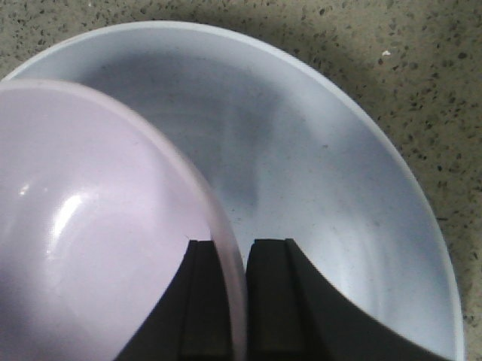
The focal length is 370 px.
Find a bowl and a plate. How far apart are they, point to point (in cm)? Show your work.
Bowl: at (106, 204), depth ≈ 15.9 cm
Plate: at (298, 165), depth ≈ 14.5 cm
Gap in the image plane ≈ 8.1 cm
Depth gap = 15.9 - 14.5 = 1.4 cm
Straight-line distance = √(gap in the image plane² + depth gap²) = √(8.1² + 1.4²) = 8.2 cm
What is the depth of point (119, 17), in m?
0.18
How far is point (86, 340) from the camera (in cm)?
16.0
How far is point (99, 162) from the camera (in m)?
0.15
